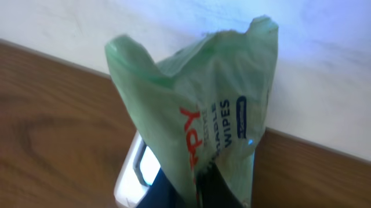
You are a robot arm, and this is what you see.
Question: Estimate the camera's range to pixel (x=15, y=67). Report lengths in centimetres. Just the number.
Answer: 24.5

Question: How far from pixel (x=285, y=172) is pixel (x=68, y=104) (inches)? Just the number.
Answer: 11.1

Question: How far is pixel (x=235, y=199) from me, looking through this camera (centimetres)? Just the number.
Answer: 5.6

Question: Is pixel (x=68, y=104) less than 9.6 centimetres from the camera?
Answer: No.

